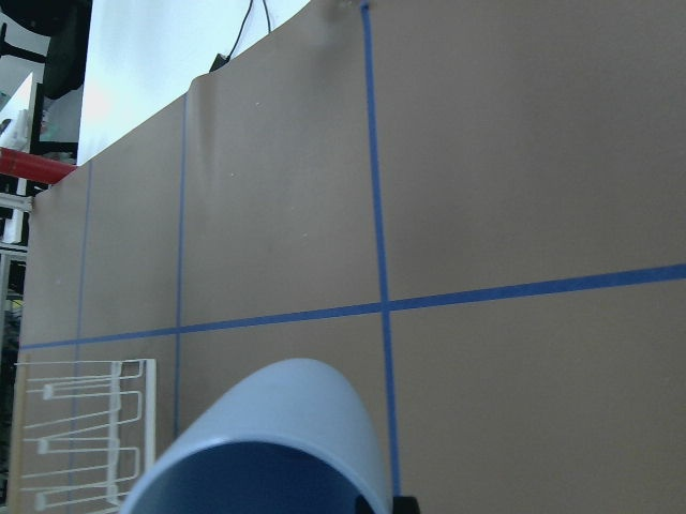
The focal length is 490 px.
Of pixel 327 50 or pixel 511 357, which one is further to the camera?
pixel 327 50

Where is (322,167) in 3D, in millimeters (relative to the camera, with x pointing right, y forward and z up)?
(-25, 585, 104)

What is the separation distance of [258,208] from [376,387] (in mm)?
295

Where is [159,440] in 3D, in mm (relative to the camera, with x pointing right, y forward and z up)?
(-280, 750, -282)

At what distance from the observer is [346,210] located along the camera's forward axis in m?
0.549

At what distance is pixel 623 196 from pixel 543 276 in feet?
0.268

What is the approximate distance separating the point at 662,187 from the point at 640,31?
0.122 meters

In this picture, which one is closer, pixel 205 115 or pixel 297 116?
pixel 297 116

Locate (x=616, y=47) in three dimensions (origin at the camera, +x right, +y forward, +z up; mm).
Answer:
(210, 378, 159)

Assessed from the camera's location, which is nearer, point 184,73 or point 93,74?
point 184,73

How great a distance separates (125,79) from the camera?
1.286 m

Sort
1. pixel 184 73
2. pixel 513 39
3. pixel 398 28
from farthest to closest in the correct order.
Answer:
pixel 184 73 > pixel 398 28 > pixel 513 39

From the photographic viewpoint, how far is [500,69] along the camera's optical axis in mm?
443

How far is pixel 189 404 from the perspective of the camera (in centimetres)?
70.9

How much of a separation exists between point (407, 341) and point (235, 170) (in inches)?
14.86

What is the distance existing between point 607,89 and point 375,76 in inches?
9.68

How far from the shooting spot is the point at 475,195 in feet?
1.453

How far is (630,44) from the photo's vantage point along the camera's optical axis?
37.1cm

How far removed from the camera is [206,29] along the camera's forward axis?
1034 millimetres

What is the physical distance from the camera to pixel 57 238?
118.8cm

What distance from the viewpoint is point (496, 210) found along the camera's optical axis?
42.7 centimetres

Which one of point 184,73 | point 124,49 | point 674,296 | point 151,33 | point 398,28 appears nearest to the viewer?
point 674,296

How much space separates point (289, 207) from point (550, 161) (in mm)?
318
